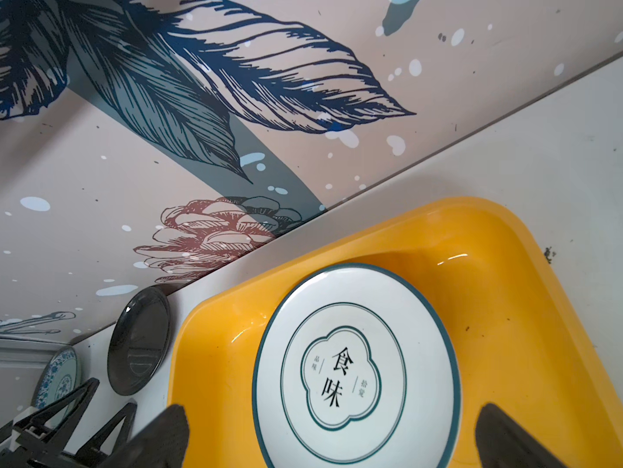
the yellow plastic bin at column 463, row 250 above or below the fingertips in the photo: above
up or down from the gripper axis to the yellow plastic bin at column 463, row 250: down
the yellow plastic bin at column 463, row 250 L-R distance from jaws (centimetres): 12.0 to the right
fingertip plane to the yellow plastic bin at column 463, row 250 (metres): 0.172
